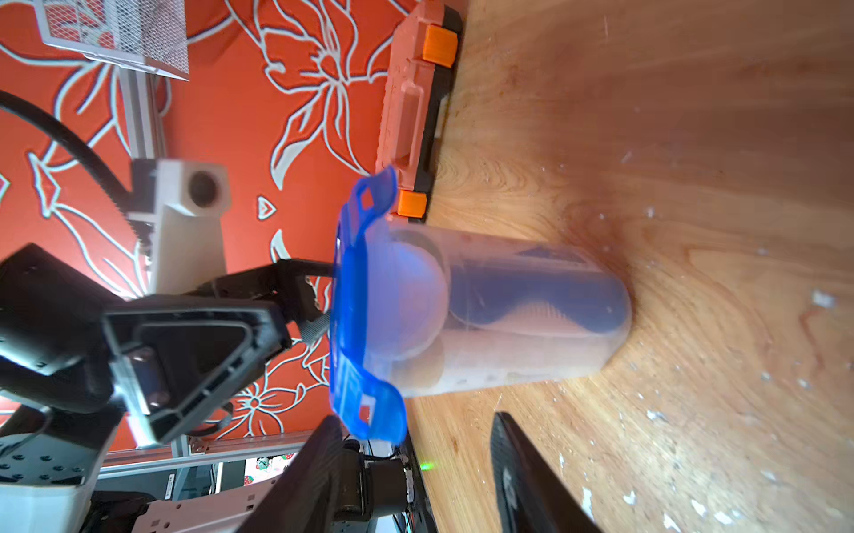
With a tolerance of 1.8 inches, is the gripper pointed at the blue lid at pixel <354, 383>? Yes
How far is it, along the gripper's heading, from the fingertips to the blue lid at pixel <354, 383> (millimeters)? Approximately 11 millimeters
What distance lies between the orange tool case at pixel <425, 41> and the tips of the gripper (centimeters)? Approximately 40.4 centimeters
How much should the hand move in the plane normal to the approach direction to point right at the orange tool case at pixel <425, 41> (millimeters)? Right: 6 millimeters, then up: 148 millimeters
